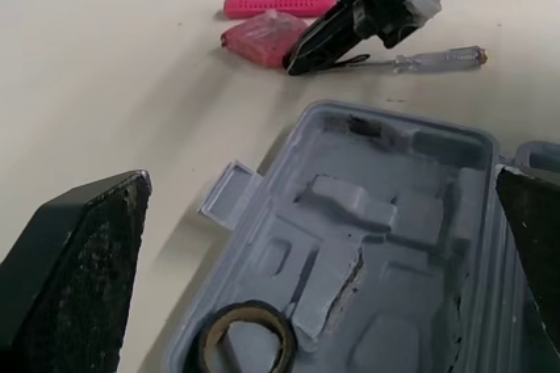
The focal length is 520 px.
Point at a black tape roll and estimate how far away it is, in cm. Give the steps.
Location: (258, 313)
Opposite edges: (196, 356), (295, 344)
Size in the image = sqrt((295 - 196)^2 + (356 - 344)^2) = 100 px
Actual size: about 4.1 cm
Distance from the camera = focal length * actual size / size in the image = 520 * 4.1 / 100 = 21.3 cm
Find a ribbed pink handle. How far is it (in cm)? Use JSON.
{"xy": [305, 7], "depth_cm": 45.5}
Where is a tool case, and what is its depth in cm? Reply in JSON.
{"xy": [372, 234], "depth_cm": 26.1}
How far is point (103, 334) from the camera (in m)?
0.08
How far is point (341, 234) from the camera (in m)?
0.26
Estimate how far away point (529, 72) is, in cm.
37.7
